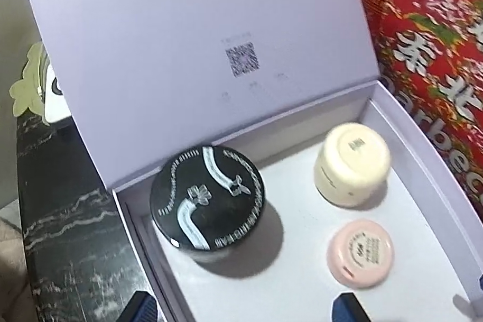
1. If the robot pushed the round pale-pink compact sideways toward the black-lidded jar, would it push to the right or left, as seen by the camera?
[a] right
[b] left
b
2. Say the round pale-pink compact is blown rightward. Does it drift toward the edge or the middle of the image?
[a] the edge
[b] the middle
a
